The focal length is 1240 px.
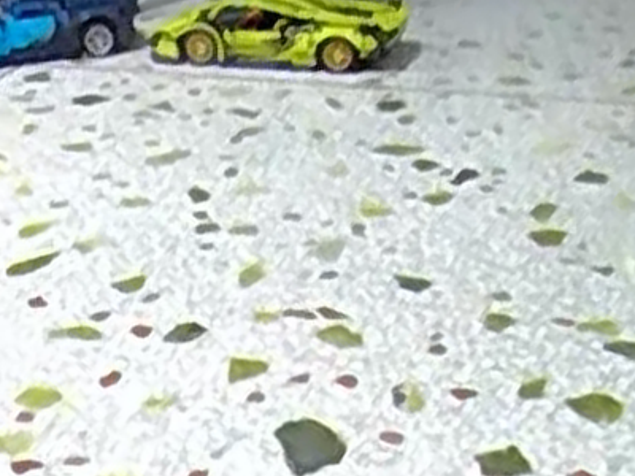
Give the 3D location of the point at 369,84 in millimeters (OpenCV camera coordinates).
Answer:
(66, -196, 1603)

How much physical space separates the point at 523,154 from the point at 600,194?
124 millimetres

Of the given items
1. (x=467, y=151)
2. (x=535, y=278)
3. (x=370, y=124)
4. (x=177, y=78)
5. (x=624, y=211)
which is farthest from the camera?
(x=177, y=78)

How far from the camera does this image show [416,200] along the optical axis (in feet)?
4.020

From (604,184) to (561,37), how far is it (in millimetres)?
610

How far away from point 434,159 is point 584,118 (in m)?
0.205

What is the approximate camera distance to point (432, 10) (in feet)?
6.803

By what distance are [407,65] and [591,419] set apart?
0.982 metres

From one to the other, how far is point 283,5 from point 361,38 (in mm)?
139

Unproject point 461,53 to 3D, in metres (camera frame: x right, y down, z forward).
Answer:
(0.196, -0.253, 1.720)

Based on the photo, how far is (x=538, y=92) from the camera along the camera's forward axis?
1.526 meters

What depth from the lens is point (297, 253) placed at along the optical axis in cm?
113.8

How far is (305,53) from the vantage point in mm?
1651

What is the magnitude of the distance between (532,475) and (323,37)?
96.1 centimetres

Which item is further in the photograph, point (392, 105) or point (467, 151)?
point (392, 105)

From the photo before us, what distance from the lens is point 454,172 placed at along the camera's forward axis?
1.303 meters

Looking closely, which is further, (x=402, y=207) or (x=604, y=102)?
(x=604, y=102)

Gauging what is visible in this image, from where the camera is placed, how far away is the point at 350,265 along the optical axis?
1.110 meters

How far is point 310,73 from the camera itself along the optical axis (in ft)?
5.326

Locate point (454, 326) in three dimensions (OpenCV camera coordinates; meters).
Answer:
(0.109, 0.070, 0.988)

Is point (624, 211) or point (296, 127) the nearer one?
point (624, 211)

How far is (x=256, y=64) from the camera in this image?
1666 millimetres

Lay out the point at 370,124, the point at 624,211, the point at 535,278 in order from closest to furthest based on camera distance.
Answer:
the point at 535,278, the point at 624,211, the point at 370,124
